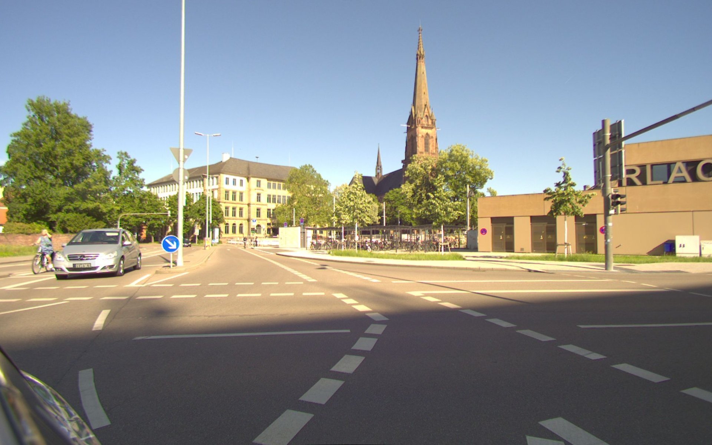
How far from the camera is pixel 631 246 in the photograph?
990 inches

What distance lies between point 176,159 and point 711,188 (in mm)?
30441

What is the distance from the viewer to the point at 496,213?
3039 centimetres

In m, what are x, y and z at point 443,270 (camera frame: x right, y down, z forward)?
(3.86, 1.98, 15.38)

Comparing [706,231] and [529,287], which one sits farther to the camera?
[706,231]

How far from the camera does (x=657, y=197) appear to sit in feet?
80.2

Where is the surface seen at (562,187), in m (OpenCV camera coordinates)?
(12.19, -1.90, 21.26)

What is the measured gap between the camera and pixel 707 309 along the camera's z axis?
273 inches

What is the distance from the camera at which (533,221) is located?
95.3 ft

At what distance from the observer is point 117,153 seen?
197 ft

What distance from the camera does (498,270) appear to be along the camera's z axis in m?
15.1

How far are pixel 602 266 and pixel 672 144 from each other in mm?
14047

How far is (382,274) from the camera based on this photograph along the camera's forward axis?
12902mm

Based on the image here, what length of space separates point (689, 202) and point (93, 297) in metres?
31.4

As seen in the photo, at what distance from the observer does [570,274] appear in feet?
43.8

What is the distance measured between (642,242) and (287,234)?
3807cm

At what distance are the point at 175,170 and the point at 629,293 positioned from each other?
49.4 ft

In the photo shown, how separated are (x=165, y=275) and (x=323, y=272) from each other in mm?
5405

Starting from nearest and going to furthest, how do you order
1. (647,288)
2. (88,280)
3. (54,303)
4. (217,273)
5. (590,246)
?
(54,303) < (647,288) < (88,280) < (217,273) < (590,246)

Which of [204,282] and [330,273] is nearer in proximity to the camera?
[204,282]

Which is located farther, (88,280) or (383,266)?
(383,266)

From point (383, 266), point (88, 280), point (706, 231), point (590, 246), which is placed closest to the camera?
point (88, 280)

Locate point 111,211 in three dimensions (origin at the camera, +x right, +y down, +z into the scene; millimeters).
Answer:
(-36458, -1363, 56423)
